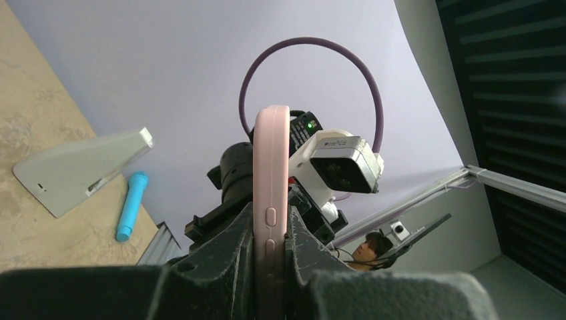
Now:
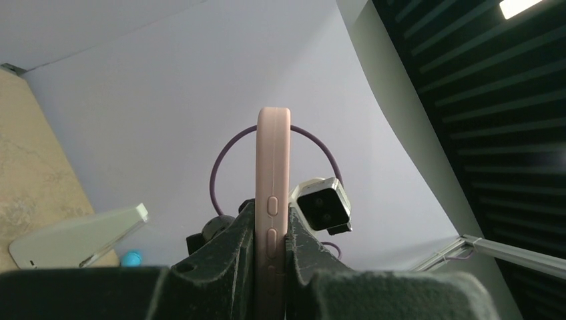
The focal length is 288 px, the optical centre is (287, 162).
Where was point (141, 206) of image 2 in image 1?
[144, 130]
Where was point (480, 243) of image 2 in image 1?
[483, 173]
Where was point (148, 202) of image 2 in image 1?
[152, 124]
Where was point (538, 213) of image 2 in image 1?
[538, 143]
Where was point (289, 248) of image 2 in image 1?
on the gripper
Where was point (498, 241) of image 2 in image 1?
[492, 168]
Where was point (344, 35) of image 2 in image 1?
out of view
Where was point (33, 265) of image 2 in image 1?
[42, 188]
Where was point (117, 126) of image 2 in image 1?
[106, 37]
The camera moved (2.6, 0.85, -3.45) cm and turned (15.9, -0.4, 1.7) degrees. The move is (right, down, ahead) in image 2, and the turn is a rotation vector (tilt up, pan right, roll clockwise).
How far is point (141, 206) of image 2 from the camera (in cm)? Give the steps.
Same point in image 1: (144, 130)
Lens distortion: small
With the camera's turn undone = (144, 130) rotated by (-15.9, 0.4, -1.7) degrees = (145, 215)
Shift in y = 215 - 206 = 9 px, too small to triangulate
Estimated depth ≈ 54.2 cm
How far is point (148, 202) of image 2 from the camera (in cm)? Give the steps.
Same point in image 1: (152, 124)
Lens distortion: small
With the camera's turn undone = (152, 124) rotated by (-15.9, 0.4, -1.7) degrees = (154, 208)
Shift in x = 154 - 148 = 6 px, too small to triangulate
Estimated depth ≈ 80.1 cm
